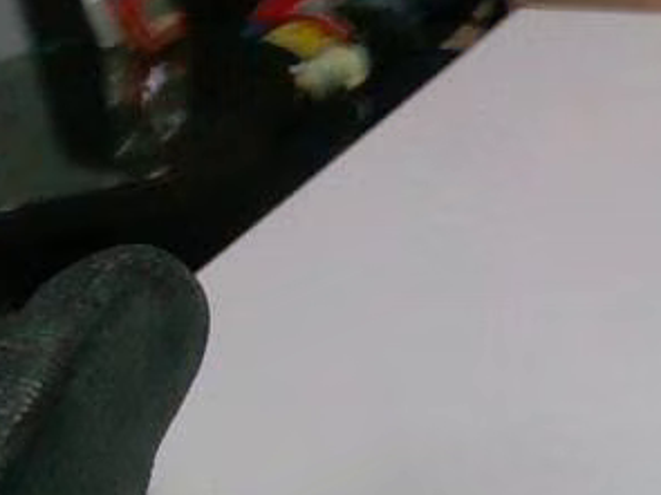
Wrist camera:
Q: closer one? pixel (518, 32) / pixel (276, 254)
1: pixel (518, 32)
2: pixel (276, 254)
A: 2
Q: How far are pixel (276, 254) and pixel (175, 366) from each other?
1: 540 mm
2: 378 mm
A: 2
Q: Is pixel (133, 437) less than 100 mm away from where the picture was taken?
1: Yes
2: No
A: 1
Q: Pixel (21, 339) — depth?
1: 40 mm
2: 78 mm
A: 2
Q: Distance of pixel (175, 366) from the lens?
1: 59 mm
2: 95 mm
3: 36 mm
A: 2
